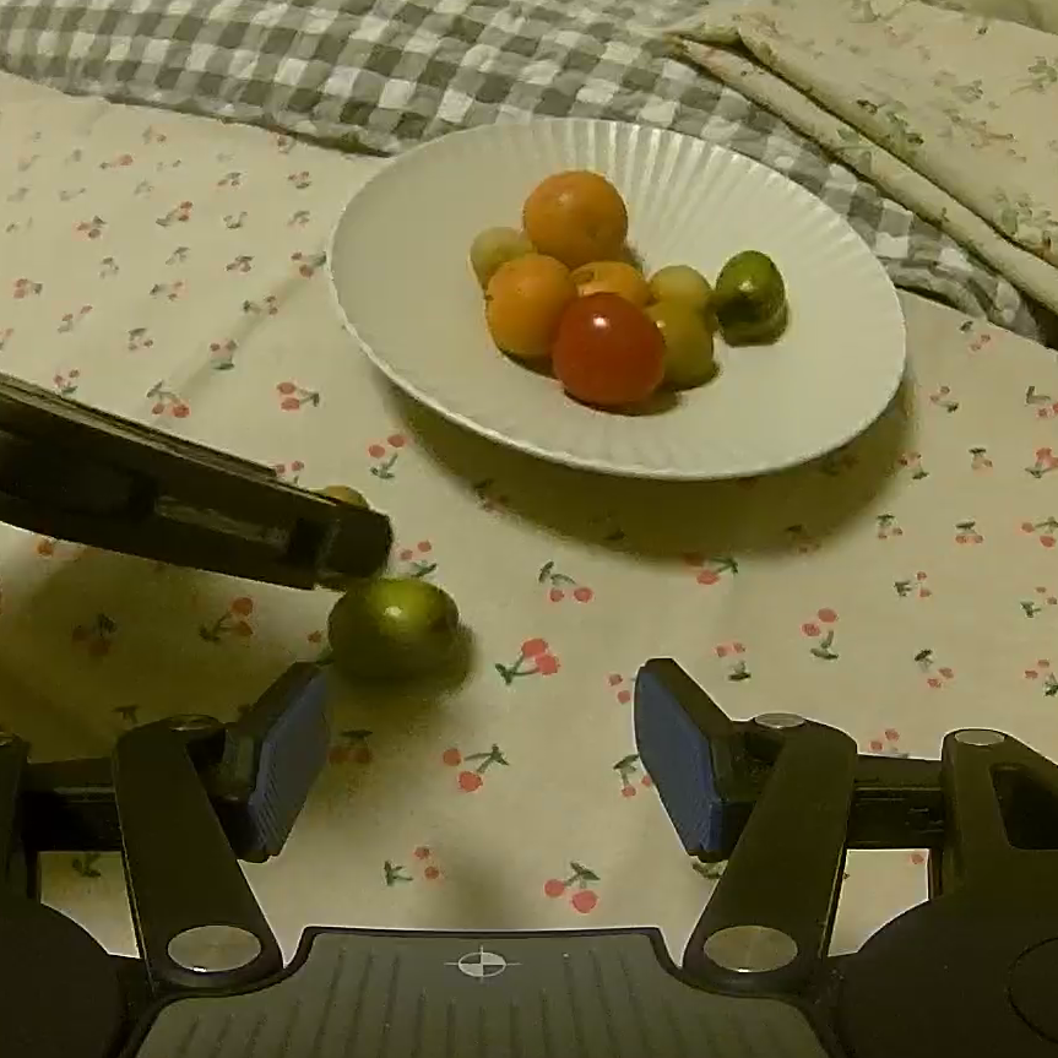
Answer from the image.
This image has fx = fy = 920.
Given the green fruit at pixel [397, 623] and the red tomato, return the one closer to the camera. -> the green fruit
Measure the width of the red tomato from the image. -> 0.037 meters
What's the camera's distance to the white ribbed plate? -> 0.301 meters
